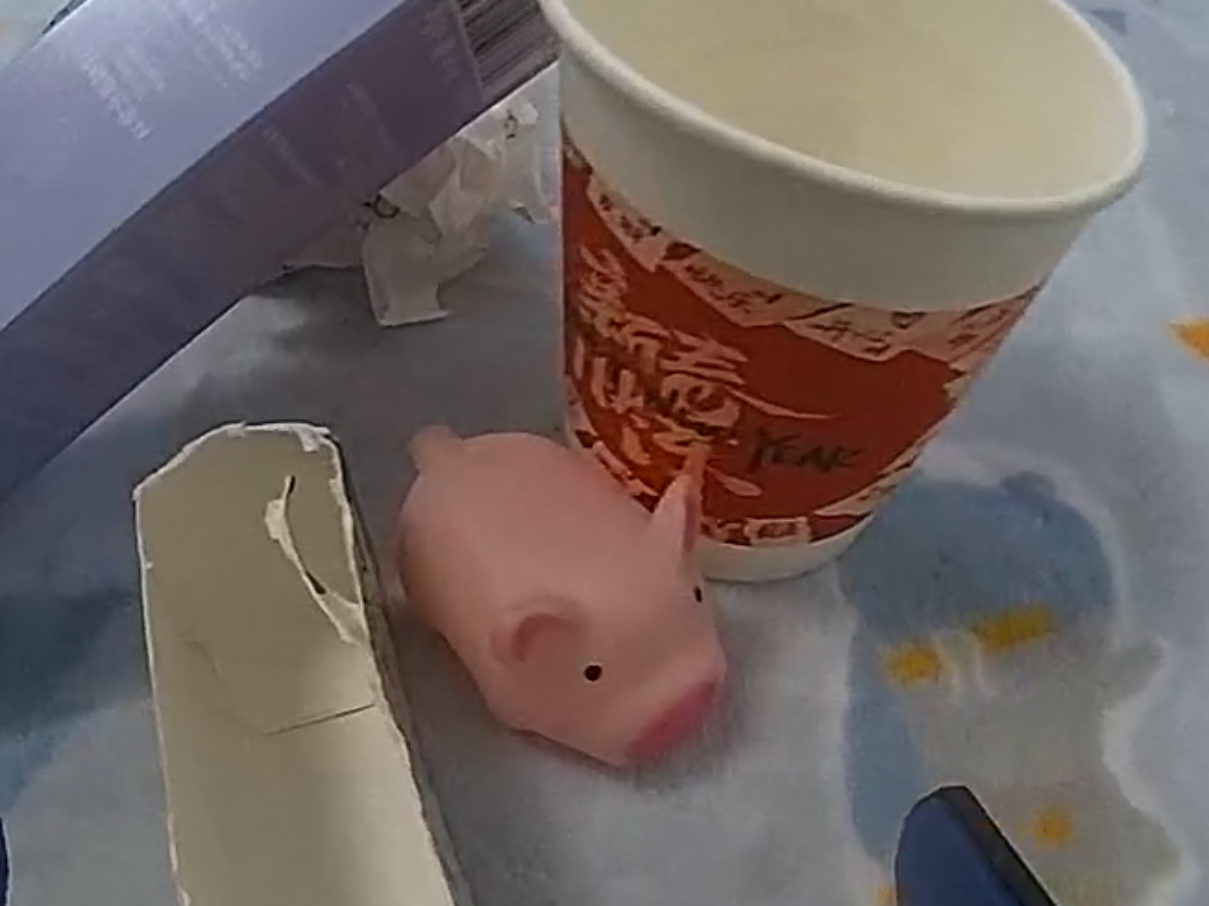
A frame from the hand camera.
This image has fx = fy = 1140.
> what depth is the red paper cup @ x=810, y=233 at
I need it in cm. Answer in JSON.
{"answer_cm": 10.4}
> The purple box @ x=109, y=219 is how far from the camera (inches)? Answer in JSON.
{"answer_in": 5.0}
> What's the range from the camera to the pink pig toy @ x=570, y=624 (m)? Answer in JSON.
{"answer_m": 0.137}
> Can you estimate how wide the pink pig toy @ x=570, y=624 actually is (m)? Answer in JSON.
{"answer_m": 0.043}
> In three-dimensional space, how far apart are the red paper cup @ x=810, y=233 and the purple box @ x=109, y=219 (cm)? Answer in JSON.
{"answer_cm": 7.9}
